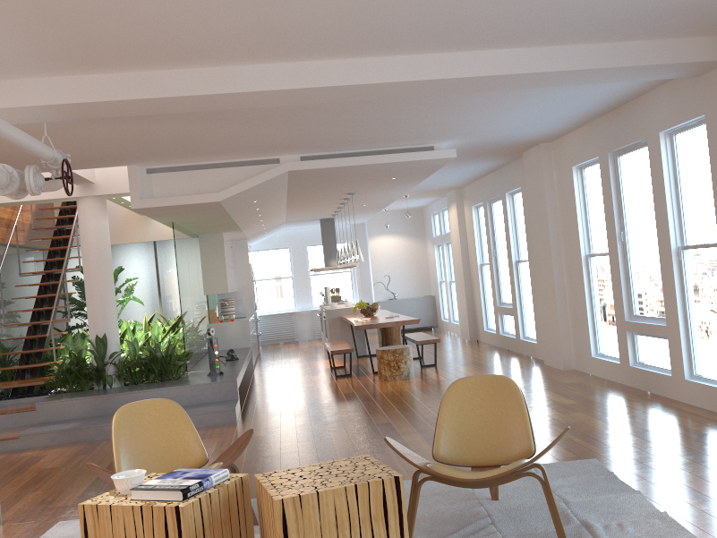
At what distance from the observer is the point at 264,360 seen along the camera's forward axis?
14403mm

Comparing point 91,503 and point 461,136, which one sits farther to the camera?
point 461,136

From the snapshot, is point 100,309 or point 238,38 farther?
point 100,309

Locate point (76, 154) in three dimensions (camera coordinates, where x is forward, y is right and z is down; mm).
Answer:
(7254, -2537, -1034)

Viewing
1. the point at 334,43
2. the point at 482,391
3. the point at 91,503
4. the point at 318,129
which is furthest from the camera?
the point at 318,129

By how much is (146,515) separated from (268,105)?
10.3 ft

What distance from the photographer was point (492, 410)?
439 cm

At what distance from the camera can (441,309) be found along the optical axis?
671 inches

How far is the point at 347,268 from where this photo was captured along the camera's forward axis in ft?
50.6

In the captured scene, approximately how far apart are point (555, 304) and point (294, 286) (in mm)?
9669

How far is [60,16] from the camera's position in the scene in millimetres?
3982

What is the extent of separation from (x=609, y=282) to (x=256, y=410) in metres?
4.05

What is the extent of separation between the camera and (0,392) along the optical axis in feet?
32.9

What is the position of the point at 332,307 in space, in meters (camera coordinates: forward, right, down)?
(13.86, -0.45, 0.67)

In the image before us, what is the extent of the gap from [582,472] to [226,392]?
15.5ft

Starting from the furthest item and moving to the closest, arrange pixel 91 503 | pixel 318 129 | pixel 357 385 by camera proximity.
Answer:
pixel 357 385 > pixel 318 129 > pixel 91 503

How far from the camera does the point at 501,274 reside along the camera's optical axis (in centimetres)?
1231

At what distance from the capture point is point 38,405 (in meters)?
8.52

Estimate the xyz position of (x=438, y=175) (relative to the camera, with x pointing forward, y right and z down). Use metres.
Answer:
(11.70, 1.18, -1.38)

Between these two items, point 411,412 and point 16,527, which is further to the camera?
point 411,412

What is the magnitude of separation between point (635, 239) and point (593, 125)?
132 cm

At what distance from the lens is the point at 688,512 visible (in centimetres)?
401

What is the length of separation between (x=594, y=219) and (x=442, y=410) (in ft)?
15.8
